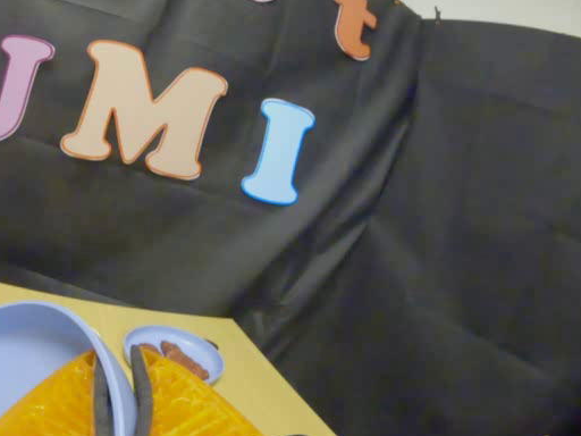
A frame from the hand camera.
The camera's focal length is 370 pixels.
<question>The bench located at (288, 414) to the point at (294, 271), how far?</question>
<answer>Around 51.9 cm, point to point.</answer>
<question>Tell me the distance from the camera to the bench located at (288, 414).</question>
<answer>I'd estimate 60.6 cm.</answer>
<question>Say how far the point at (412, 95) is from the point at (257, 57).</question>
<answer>Best guess: 56.7 cm.</answer>
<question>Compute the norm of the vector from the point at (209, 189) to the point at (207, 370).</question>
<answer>About 46.9 cm apart.</answer>
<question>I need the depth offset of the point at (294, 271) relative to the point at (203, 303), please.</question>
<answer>By about 16.9 cm.</answer>
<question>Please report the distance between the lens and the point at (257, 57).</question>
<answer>85.5 cm or so.</answer>
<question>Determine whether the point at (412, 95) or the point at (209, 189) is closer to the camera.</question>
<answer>That's the point at (209, 189).</answer>
